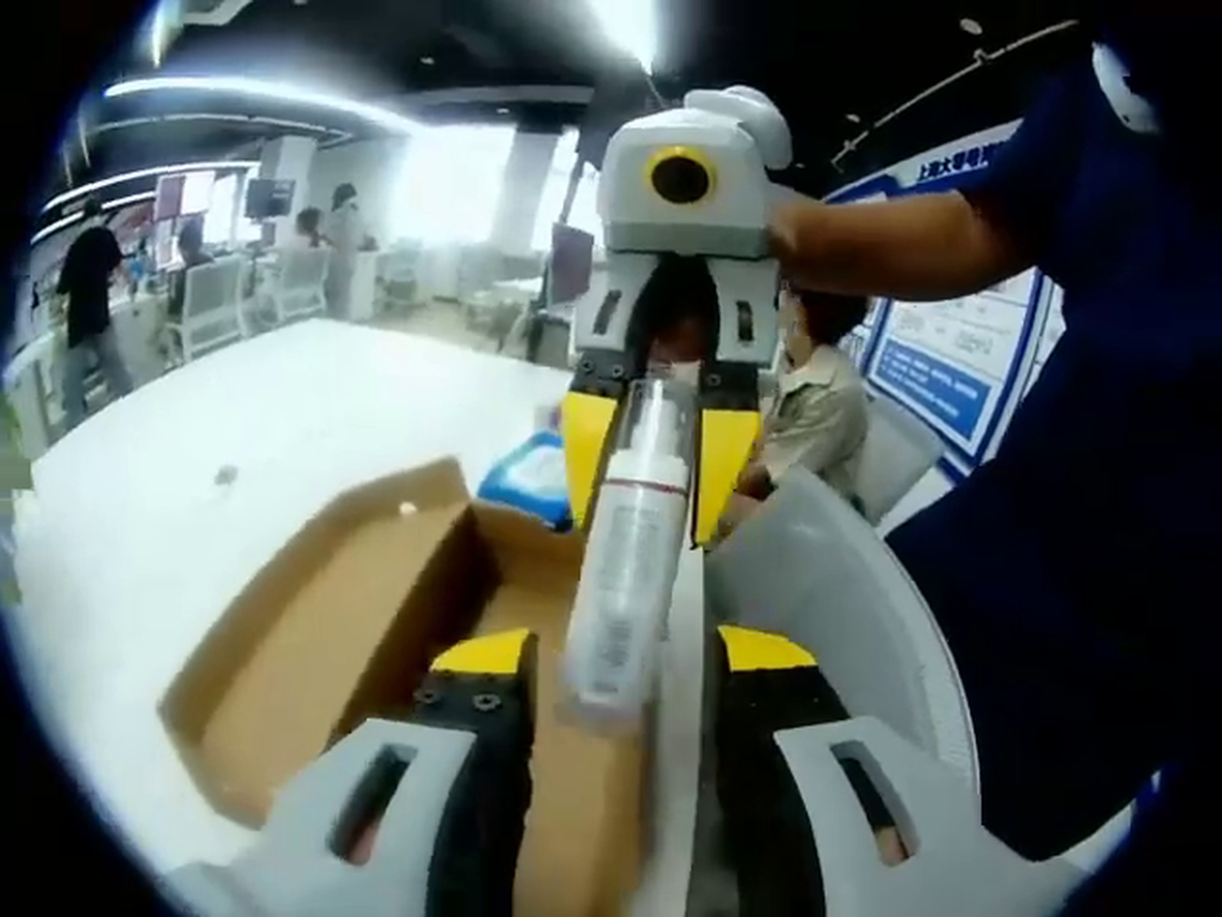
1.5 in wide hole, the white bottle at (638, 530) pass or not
Yes.
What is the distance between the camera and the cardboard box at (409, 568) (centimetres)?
About 24.1 cm.
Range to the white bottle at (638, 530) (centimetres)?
About 11.6 cm.
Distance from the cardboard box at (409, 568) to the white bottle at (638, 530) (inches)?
About 8.1 in.
